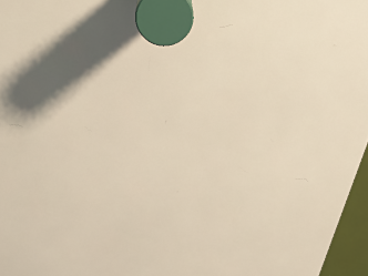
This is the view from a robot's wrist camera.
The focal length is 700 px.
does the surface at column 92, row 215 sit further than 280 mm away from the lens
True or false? true
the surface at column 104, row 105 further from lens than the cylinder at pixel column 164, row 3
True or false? true
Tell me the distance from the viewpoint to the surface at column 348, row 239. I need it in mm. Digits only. 1456
